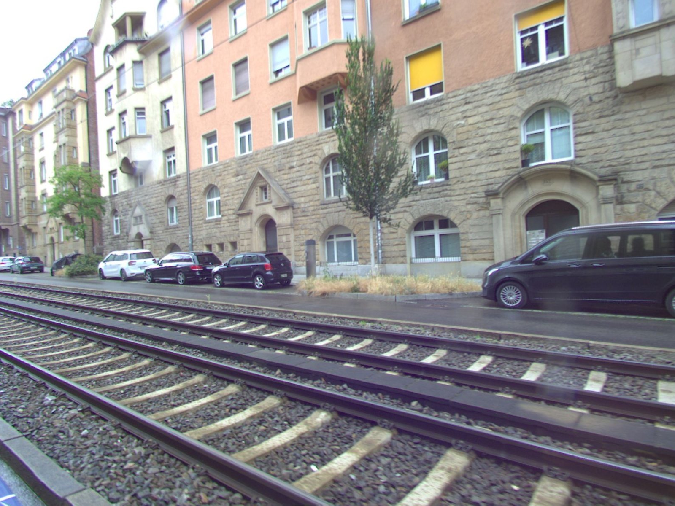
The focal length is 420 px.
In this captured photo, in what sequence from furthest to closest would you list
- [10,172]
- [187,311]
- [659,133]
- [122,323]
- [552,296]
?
1. [10,172]
2. [659,133]
3. [187,311]
4. [552,296]
5. [122,323]

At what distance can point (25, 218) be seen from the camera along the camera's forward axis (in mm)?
43533

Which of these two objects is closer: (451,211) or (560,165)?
(560,165)

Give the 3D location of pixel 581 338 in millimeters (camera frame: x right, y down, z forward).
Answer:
(5255, 1806, 9542)

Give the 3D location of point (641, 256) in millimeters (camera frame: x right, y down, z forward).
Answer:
(6127, 67, 9022)

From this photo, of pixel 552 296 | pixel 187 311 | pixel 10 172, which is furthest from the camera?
pixel 10 172

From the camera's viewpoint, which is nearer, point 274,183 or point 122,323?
point 122,323

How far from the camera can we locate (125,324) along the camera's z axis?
851cm

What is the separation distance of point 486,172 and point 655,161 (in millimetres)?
4643

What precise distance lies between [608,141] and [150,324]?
13819 millimetres

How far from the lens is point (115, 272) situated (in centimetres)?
2261

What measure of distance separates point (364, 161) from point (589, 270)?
705 centimetres

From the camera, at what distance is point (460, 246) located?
16.7 metres

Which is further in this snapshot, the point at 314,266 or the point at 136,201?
the point at 136,201

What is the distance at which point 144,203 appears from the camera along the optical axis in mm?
29659

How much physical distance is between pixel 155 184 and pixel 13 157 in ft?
109

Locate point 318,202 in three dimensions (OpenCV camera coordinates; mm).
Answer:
(-914, -2338, 20046)

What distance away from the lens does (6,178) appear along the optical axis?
49.0 m

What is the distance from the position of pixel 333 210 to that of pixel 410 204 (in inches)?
151

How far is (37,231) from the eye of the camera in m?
43.4

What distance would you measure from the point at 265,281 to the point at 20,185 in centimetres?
4401

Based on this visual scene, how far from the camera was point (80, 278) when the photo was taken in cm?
2620

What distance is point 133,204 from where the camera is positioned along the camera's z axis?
30734 mm
